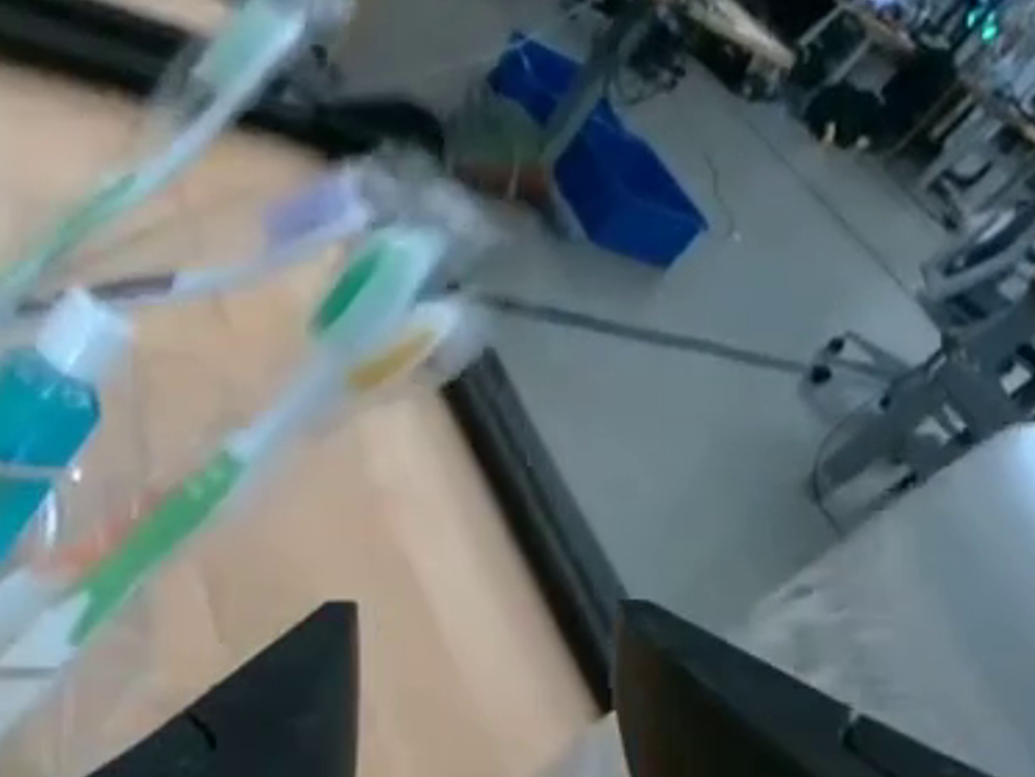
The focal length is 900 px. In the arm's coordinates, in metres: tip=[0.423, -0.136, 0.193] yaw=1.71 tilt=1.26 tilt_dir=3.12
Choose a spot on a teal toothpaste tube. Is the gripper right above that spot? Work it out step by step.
Teal toothpaste tube: at (4, 434)
Where the gripper would land: below the image
Offset right in the image ≈ -0.078 m
Offset up in the image ≈ 0.134 m
Image right, in the arm's axes = (cos(yaw), sin(yaw)) = (cos(1.71), sin(1.71)) = (-0.139, 0.990)
Image up, in the arm's axes = (-sin(yaw), cos(yaw)) = (-0.990, -0.139)
Move = offset right · image right + offset up · image up = -0.078 · (-0.139, 0.990) + 0.134 · (-0.990, -0.139) = (-0.122, -0.096) m
New position = tip + move = (0.423, -0.136) + (-0.122, -0.096) = (0.301, -0.232) m
Length of the move = √((-0.122)² + (-0.096)²) = 0.155 m
Lined up (within 0.02 m)? 0.155 ≥ 0.02, so no
